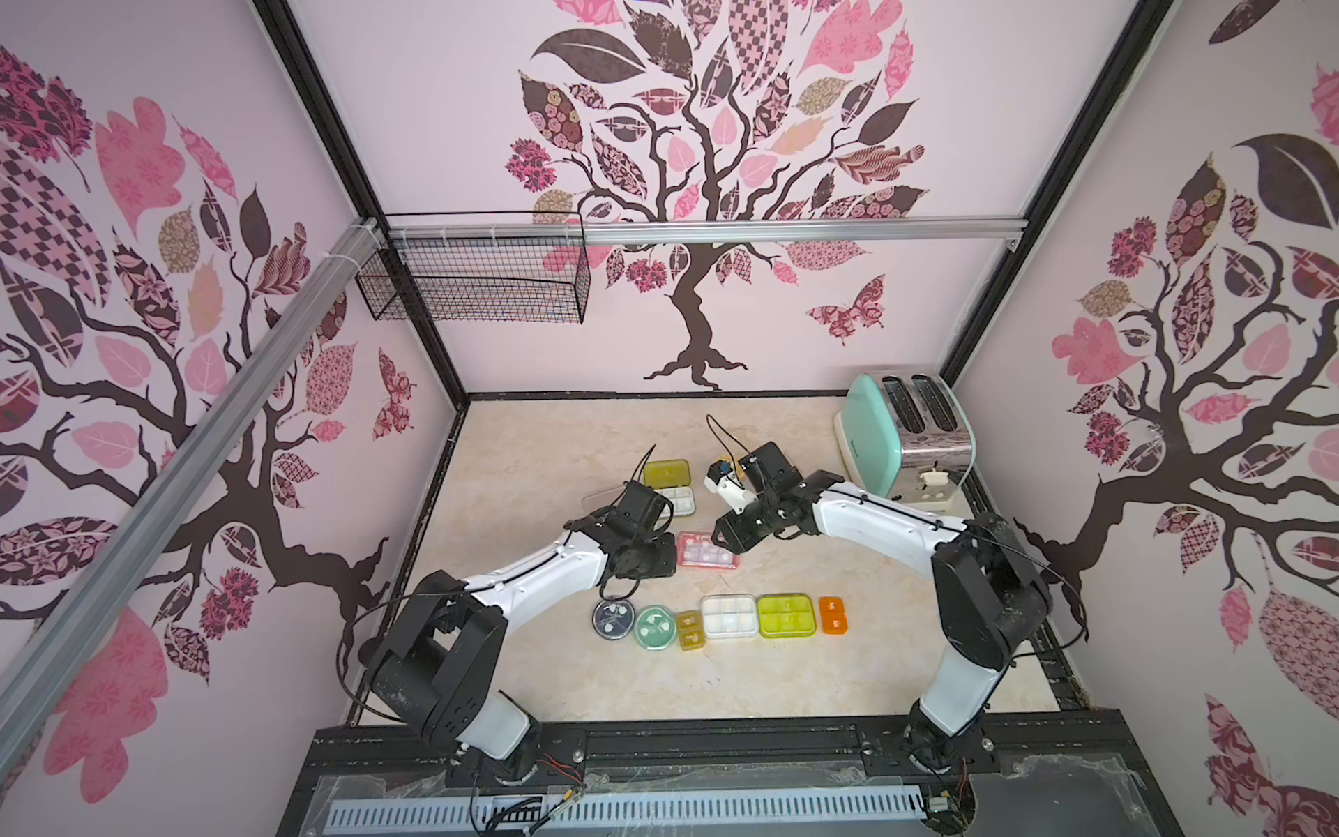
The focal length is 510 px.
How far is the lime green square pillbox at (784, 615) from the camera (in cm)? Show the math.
Endpoints: (755, 615), (814, 615)
Real size ≈ 10.2 cm
Apparent size = 814 − 755 = 59 px
Depth = focal length × real size ÷ apparent size = 510 × 10.2 ÷ 59 = 88.2 cm
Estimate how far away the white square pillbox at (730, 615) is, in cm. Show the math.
Endpoints: (703, 615), (758, 615)
Real size ≈ 9.6 cm
Apparent size = 758 − 703 = 55 px
Depth = focal length × real size ÷ apparent size = 510 × 9.6 ÷ 55 = 89.0 cm
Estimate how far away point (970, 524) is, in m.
0.512
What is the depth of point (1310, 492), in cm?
54.6
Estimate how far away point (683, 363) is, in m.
1.222
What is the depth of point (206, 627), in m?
0.601
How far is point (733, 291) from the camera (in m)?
1.076
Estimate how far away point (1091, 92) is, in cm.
78.8
